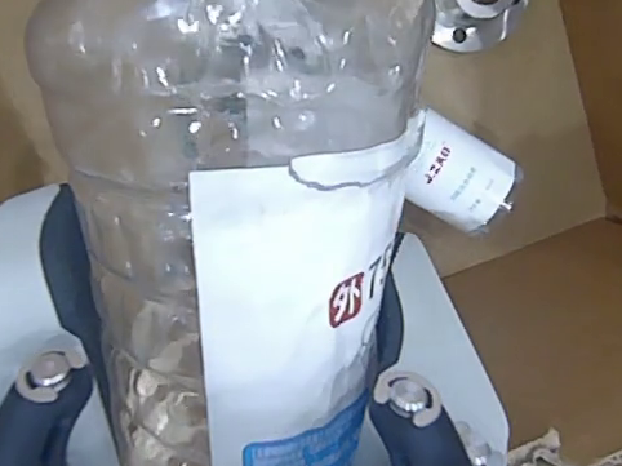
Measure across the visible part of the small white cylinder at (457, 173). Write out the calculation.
Real size ≈ 3.7 cm
Edges: (434, 214), (479, 138)
Size in the image = √((479 − 434)² + (214 − 138)²) = 88 px
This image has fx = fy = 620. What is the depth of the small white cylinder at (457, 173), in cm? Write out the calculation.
Depth = focal length × real size / size in the image = 620 × 3.7 / 88 = 26.1 cm
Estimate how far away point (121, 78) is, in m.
0.08
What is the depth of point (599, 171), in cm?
30.1
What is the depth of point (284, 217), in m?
0.09
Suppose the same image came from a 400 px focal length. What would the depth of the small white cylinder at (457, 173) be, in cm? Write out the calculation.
Depth = focal length × real size / size in the image = 400 × 3.7 / 88 = 16.8 cm
